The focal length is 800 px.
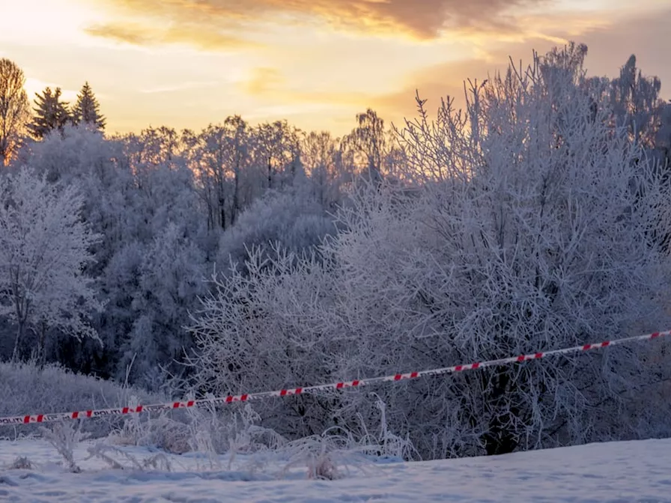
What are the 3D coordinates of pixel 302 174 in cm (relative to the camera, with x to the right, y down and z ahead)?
(-244, -571, 5915)

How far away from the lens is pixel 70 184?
4120cm

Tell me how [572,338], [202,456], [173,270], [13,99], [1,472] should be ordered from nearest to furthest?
[1,472] → [202,456] → [572,338] → [173,270] → [13,99]

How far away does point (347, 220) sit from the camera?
1659 centimetres

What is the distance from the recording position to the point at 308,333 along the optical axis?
19387mm

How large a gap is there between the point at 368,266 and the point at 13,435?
7.43 meters

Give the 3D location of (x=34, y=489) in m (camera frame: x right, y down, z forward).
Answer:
(-2.30, 1.82, 5.94)

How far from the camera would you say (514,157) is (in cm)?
1465

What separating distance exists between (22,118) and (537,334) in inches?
1820

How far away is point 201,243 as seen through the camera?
146 feet

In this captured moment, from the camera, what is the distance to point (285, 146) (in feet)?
204

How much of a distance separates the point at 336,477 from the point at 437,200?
8825mm

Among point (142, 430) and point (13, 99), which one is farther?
point (13, 99)

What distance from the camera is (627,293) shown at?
14432 mm

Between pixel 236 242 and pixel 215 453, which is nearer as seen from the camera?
pixel 215 453

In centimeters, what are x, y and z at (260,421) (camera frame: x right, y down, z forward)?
(-188, 424, 1974)

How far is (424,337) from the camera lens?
14499mm

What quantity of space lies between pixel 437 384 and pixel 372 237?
10.0ft

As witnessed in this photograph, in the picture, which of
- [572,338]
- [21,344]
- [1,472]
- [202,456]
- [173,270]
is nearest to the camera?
[1,472]

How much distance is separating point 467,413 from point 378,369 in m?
1.83

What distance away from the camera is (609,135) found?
17.7 m

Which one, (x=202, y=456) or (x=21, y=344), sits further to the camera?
(x=21, y=344)

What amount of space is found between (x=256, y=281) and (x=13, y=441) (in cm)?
1187
